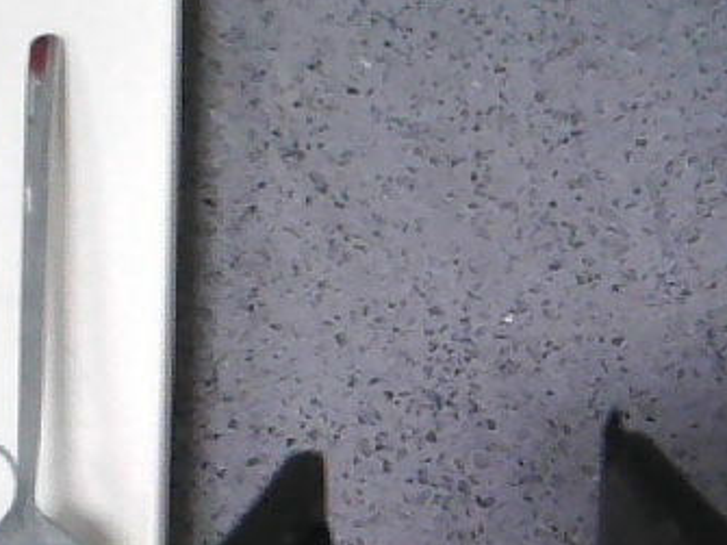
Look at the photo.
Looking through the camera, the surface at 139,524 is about 25.5cm away.
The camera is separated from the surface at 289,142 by 29.0cm.
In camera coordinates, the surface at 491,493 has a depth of 24.5cm.
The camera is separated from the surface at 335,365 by 26.4cm.
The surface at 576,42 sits 28.6cm from the camera.
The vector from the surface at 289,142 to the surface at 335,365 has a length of 6.5cm.
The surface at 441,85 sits 28.8cm from the camera.
